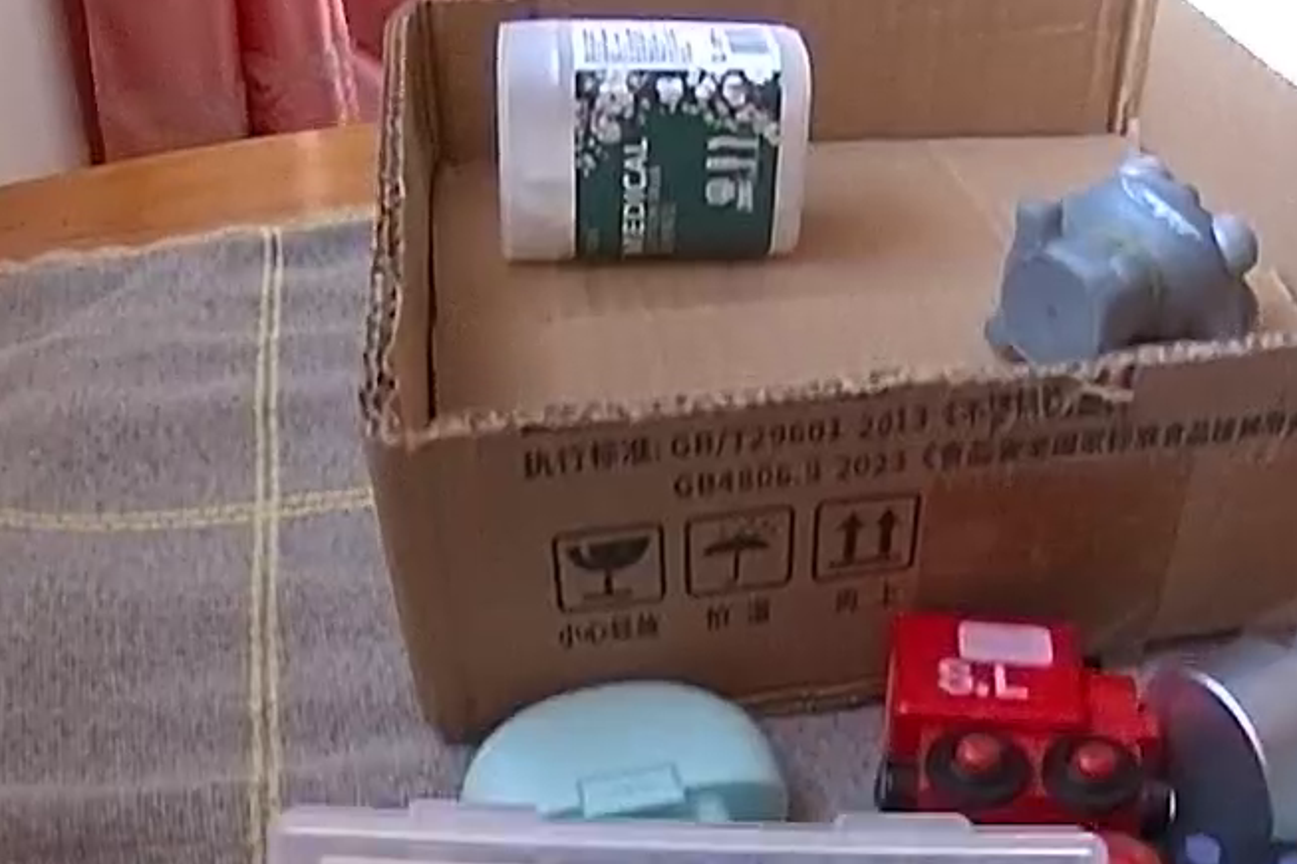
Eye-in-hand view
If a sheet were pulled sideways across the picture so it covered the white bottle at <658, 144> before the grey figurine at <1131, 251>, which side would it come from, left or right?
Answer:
left
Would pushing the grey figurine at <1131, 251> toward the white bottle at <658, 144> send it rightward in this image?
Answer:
no
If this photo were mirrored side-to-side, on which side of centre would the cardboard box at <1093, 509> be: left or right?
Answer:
left
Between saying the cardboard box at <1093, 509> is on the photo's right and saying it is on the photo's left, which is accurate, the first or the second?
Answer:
the first
